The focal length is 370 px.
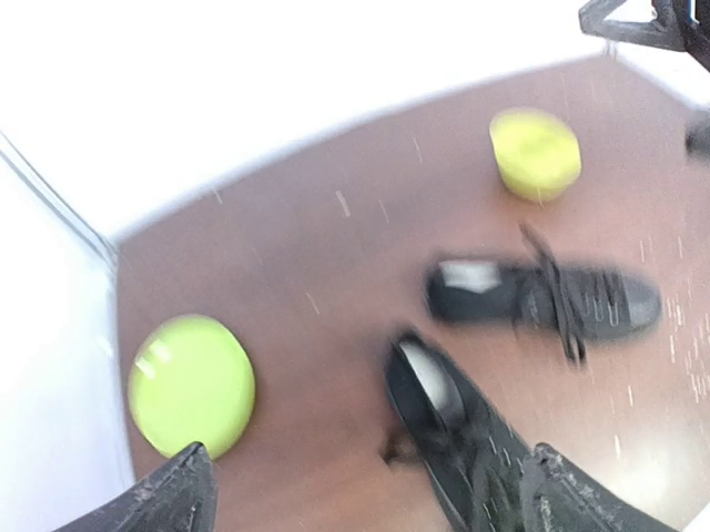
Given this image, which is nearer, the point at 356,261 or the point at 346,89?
the point at 356,261

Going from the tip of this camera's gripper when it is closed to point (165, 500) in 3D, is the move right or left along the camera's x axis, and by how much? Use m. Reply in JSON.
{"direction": "left", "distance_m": 0.048}

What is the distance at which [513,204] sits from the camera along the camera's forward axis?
1.419 ft

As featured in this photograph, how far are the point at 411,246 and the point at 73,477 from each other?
18.77 inches

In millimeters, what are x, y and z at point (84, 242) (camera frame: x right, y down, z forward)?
(-483, -61, 520)

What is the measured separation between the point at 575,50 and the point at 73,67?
92.6cm

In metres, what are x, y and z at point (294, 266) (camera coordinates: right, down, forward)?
(-0.083, -0.013, 0.437)

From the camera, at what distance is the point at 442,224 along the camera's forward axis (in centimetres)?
43.4

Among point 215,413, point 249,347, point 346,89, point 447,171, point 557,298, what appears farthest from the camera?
point 346,89

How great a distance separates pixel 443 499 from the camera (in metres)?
0.280

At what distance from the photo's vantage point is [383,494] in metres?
0.292

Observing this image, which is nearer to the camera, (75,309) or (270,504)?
(270,504)

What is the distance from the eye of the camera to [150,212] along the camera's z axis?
21.60 inches

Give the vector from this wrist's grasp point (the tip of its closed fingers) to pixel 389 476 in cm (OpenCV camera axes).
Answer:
(2.1, 12.3, 20.7)

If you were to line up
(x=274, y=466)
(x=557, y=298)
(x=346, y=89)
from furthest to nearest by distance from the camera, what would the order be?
1. (x=346, y=89)
2. (x=274, y=466)
3. (x=557, y=298)

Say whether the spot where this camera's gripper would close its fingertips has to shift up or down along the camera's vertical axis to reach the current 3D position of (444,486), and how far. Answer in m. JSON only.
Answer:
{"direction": "down", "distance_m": 0.113}

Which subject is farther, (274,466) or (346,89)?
(346,89)

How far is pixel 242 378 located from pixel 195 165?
14.49 inches

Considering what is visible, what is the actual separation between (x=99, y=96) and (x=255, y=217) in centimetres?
29.8

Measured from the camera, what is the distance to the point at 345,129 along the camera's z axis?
1.844ft

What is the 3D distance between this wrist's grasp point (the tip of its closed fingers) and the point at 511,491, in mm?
211

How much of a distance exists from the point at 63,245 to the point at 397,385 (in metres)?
0.547

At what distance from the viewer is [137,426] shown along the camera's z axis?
1.179 ft

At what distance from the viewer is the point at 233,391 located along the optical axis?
0.357m

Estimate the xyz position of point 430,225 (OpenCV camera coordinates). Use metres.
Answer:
(0.078, -0.062, 0.435)

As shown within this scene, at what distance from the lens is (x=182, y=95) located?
45.1 centimetres

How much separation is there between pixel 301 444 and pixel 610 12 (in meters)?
0.405
